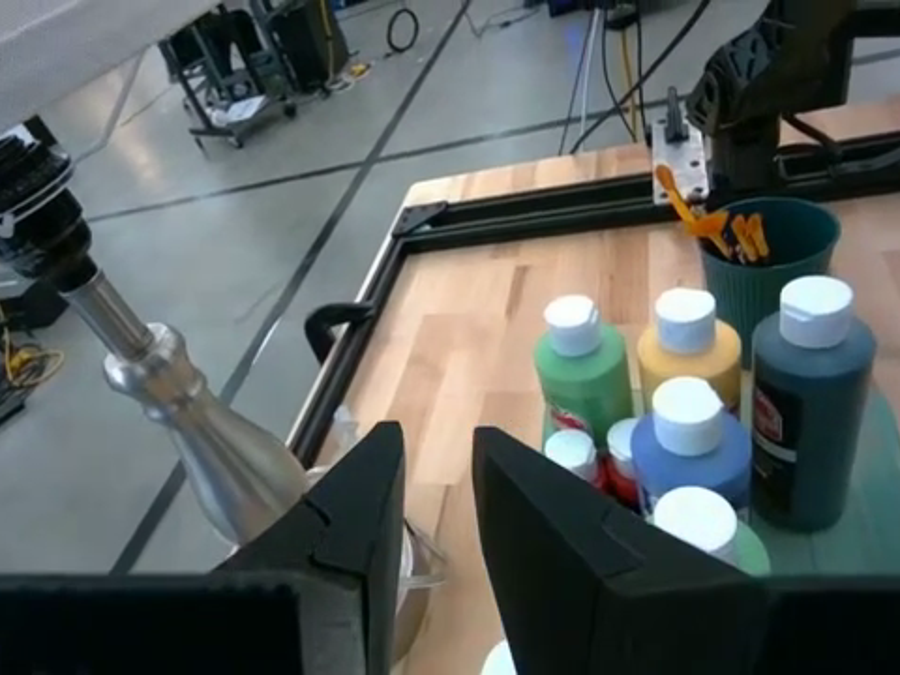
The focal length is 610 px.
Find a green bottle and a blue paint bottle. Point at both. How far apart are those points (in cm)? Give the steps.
Green bottle: pixel (578, 347), depth ≈ 32.2 cm
Blue paint bottle: pixel (690, 443), depth ≈ 25.5 cm
Offset across the image ≈ 4.8 cm
Depth offset = 32.2 - 25.5 = 6.7 cm
Distance = √(offset across the image² + depth offset²) = √(4.8² + 6.7²) = 8.2 cm
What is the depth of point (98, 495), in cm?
199.4
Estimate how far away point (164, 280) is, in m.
2.98
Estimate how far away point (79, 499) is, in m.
2.01
